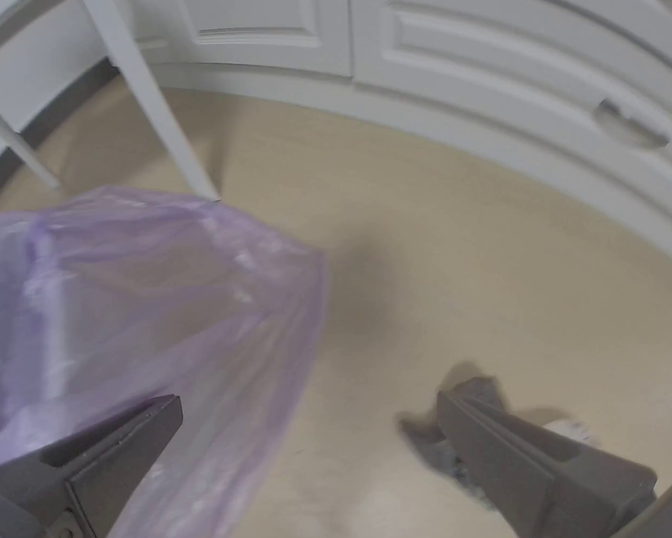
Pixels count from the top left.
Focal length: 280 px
In this picture, how far from the camera is the spot at column 91, row 118? Roughly is fine. Tell me briefly.
The depth is 59 cm.
Say the depth of the spot at column 467, row 64. Roughly is fine. Tell me briefly.
The depth is 30 cm.
Of the two, the spot at column 390, row 149 and the spot at column 509, row 234, which one is farther back? Tell me briefly.
The more distant is the spot at column 390, row 149.
Tell me if the spot at column 356, row 107 is nearer to the camera than 100 cm.
yes
Need depth of the spot at column 241, row 41 from the camera. Roughly is fine. Tell me briefly.
Close to 40 cm.
What is the distance between the spot at column 91, row 118 and the spot at column 402, row 247, measured point to point? Roughly is fine. Tell me briefly.
Estimated: 96 cm.
